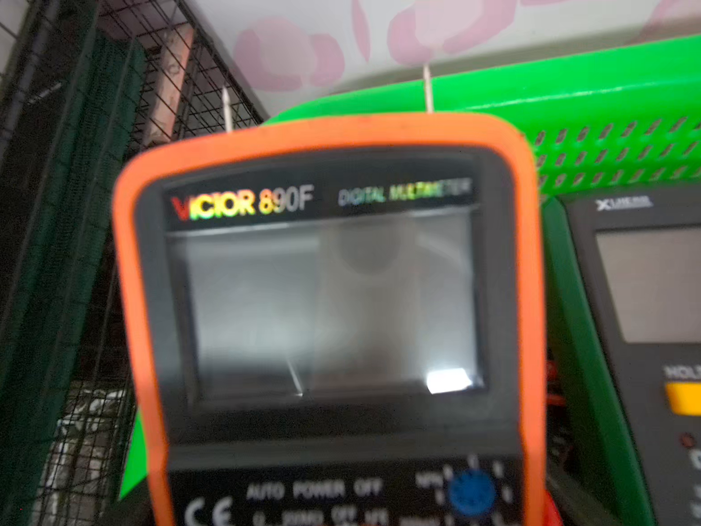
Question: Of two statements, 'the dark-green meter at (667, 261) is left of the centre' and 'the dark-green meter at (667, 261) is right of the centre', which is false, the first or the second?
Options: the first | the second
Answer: the first

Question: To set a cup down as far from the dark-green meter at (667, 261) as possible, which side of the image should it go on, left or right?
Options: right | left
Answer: left

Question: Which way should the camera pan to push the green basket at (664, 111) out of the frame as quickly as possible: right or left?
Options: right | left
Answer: left

